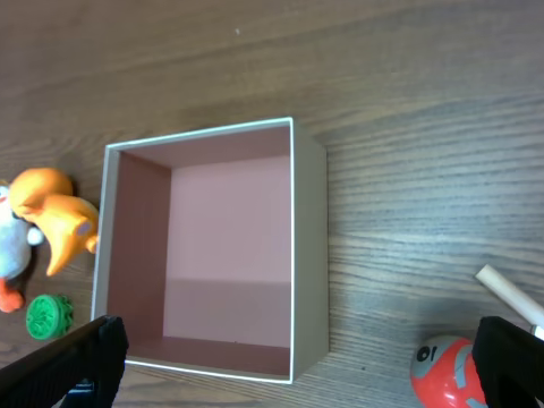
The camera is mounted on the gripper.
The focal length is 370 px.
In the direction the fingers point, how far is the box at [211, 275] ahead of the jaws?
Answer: about 24.7 cm
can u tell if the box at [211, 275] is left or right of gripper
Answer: left
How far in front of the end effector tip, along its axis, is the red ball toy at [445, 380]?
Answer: about 10.1 cm
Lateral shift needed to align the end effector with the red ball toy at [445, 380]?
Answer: right 10.0 cm
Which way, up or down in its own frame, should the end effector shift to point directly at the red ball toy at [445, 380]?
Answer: down
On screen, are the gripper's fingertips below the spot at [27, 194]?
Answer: yes
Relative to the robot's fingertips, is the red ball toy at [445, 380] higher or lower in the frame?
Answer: lower
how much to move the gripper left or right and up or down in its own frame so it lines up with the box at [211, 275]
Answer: left 8.9 cm and down 15.9 cm
